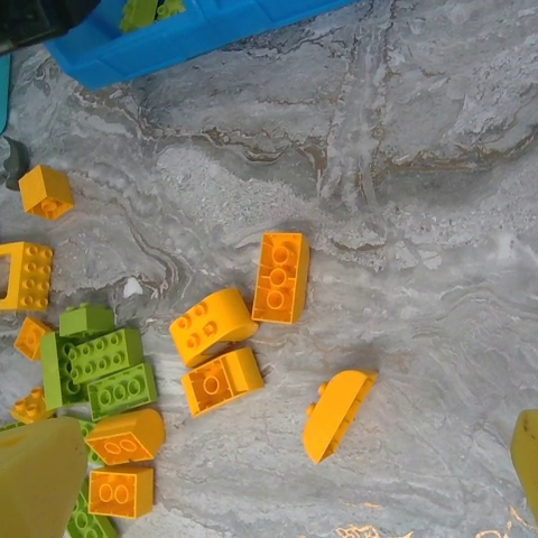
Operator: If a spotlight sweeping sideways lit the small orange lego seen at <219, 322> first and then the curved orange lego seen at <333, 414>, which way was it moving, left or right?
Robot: Right.
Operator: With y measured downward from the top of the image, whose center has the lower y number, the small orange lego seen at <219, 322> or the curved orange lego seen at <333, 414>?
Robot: The small orange lego.
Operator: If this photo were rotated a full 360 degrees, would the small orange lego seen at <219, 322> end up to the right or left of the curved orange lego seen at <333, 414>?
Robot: Left.
